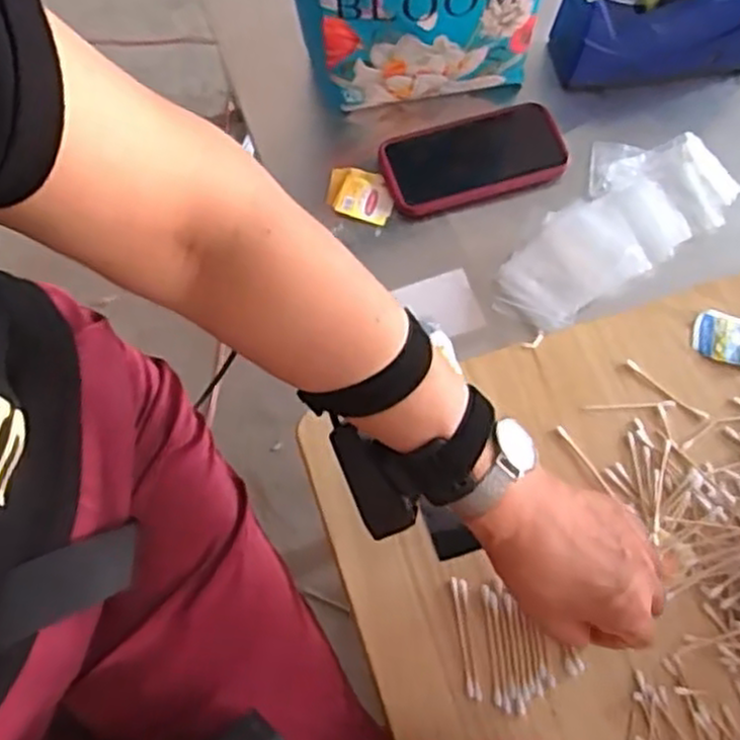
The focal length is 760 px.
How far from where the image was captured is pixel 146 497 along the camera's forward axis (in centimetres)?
47.9

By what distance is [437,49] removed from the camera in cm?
66.6

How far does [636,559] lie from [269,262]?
0.265 meters

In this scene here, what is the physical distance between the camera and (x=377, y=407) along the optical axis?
39.5 centimetres

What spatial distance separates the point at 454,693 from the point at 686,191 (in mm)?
488

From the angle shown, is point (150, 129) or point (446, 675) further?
point (446, 675)

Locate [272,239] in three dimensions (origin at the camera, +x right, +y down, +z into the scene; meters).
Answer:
(-0.045, -0.061, 0.352)

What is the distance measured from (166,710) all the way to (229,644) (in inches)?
1.99

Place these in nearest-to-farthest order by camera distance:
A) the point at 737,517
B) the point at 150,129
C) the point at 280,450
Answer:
the point at 150,129
the point at 737,517
the point at 280,450

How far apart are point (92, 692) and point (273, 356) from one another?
25.7 centimetres

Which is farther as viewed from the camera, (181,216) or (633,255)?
(633,255)

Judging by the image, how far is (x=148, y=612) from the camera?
1.524 feet

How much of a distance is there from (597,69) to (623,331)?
0.972ft

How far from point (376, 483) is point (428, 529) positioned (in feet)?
0.355

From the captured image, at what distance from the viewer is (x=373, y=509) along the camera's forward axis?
45.0 cm

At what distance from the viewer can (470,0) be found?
0.624m

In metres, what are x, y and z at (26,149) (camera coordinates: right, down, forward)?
(-0.116, -0.075, 0.257)

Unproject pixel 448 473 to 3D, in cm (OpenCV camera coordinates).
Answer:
(4.2, 5.4, 40.6)

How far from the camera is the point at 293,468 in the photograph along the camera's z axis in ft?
3.584

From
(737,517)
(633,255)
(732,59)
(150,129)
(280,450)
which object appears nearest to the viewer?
(150,129)

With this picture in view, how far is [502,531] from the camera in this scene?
41.8cm

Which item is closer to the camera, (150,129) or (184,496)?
(150,129)

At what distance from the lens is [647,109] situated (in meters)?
0.750
